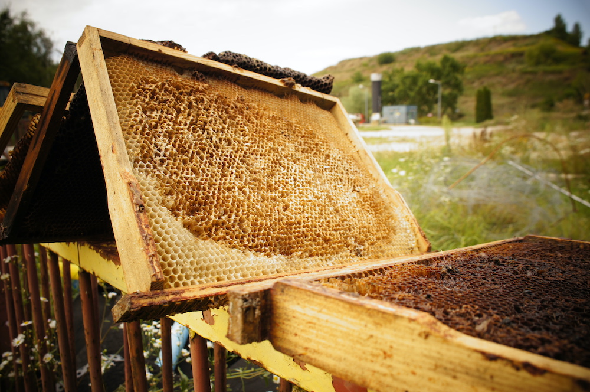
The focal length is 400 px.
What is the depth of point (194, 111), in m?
0.521
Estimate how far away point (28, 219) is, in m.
0.539
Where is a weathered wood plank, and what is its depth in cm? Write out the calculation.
Location: (118, 173)
Opposite edges: (85, 29), (146, 288)
Size in the image = √((146 - 85)² + (288 - 29)²) = 266 px
Physical size ≈ 28.0 cm
Distance = focal length × physical size / size in the image = 400 × 28.0 / 266 = 42.1 cm
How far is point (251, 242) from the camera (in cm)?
48.4
